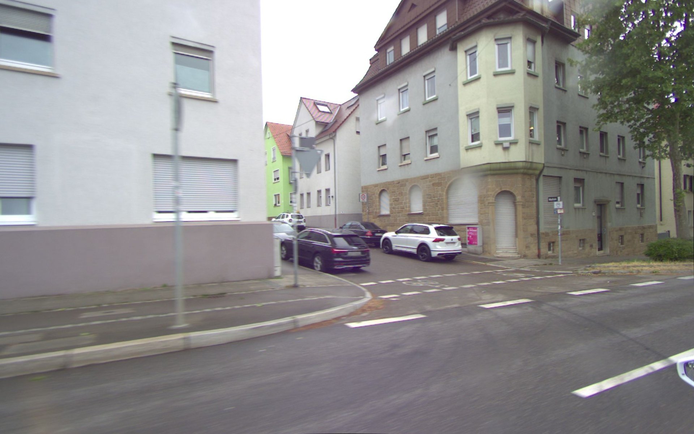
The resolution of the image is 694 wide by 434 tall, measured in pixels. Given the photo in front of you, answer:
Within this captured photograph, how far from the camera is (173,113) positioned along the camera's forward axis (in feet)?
16.1

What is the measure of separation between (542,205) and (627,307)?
1358 centimetres

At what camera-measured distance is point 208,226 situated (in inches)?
376

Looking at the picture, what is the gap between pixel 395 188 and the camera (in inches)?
937

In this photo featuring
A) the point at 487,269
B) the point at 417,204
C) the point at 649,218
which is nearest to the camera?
the point at 487,269

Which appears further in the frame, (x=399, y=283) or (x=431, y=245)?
(x=431, y=245)

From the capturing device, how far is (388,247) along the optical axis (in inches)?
718

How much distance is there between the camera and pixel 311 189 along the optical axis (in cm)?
3406

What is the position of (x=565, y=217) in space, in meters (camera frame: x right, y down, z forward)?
(12.11, -0.09, 20.00)

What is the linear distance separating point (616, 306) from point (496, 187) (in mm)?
11601

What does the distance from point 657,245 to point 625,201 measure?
1092 centimetres

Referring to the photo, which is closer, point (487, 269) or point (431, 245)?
point (487, 269)

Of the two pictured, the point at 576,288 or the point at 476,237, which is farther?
the point at 476,237

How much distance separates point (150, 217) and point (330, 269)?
20.1ft

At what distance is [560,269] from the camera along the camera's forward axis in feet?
44.0

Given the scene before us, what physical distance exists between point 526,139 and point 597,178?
8.55m

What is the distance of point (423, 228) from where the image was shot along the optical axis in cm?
1627

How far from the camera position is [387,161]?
24406mm

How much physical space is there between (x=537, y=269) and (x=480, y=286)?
206 inches

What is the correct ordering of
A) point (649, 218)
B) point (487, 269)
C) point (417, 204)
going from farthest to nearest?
point (649, 218), point (417, 204), point (487, 269)

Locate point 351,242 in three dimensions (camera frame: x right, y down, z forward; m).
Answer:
(0.08, 0.78, 12.46)

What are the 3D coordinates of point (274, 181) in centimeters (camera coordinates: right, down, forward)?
(-900, -439, 4247)

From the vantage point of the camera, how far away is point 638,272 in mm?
12023
